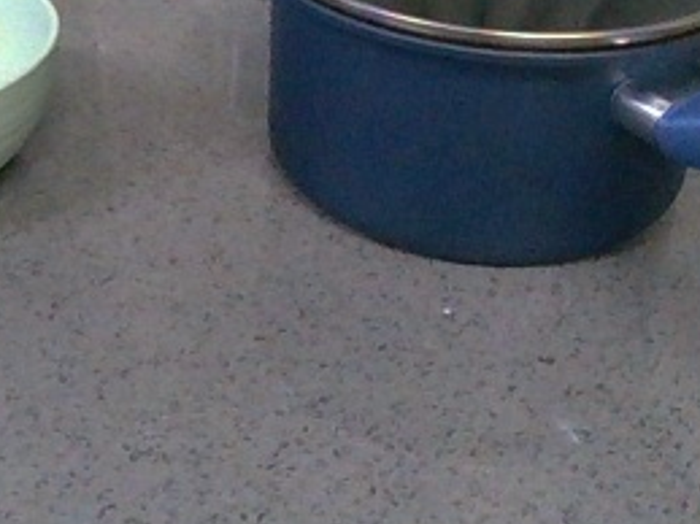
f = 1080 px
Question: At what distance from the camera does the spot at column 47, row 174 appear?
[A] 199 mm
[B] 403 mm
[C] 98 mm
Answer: [B] 403 mm

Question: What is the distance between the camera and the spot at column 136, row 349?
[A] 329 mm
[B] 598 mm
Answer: [A] 329 mm

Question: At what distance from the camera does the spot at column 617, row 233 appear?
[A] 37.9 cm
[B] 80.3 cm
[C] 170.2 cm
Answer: [A] 37.9 cm

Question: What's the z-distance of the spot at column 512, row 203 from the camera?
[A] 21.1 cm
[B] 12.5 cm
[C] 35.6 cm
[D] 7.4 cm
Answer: [C] 35.6 cm

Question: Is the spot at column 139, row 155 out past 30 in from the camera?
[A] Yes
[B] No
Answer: [B] No

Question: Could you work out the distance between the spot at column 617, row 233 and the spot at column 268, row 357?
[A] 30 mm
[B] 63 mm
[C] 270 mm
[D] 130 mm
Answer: [D] 130 mm

